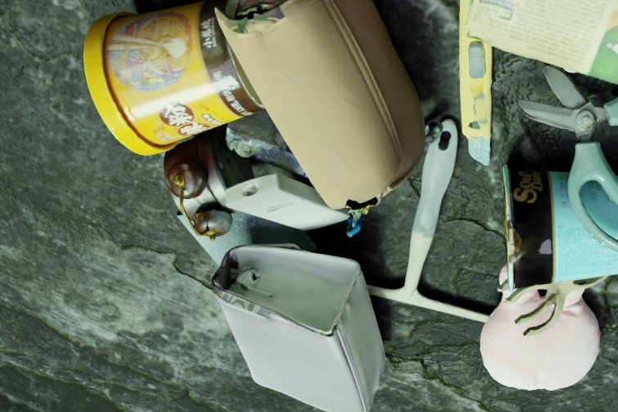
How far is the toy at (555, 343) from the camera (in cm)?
74.0
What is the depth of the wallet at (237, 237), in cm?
77.3
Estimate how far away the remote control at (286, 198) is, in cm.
68.2
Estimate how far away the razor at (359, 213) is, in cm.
66.7
